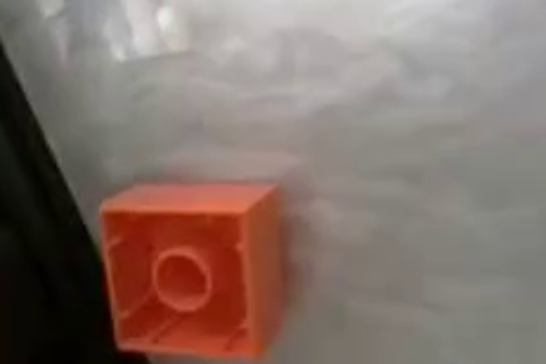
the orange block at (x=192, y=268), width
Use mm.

39

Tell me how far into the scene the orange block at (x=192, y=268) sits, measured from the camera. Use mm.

164

